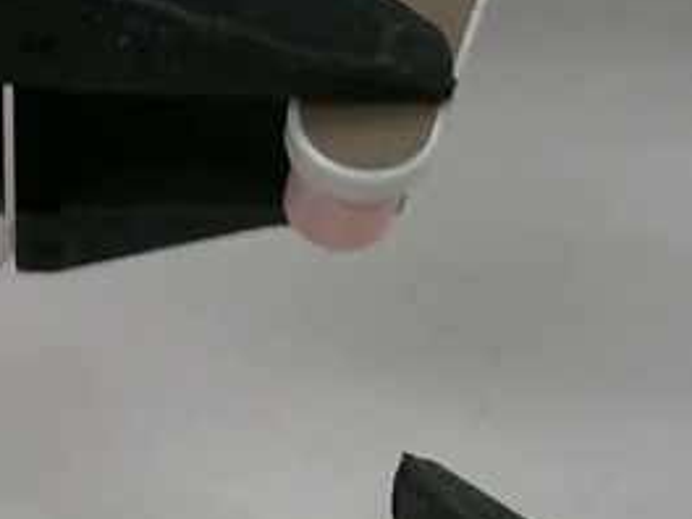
**Estimate the distance between the camera and pixel (40,22). (Unit: m) No need to be exact. Tell me briefly.**
The camera sees pixel (40,22) at a depth of 0.16m.

**Give me the range from the camera to pixel (488,132). (Unit: m) No need to be exact. Use a full sentence.**
As far as I can tell, pixel (488,132) is 0.59m from the camera.

**Given 0.8m, is pixel (674,509) nearer the camera than that? Return a boolean.**
true

**For the log: distance between pixel (40,22) and pixel (680,355)? (Unit: m) No need to be exact. Tell me briefly.**
Pixel (40,22) and pixel (680,355) sit about 0.32m from each other.

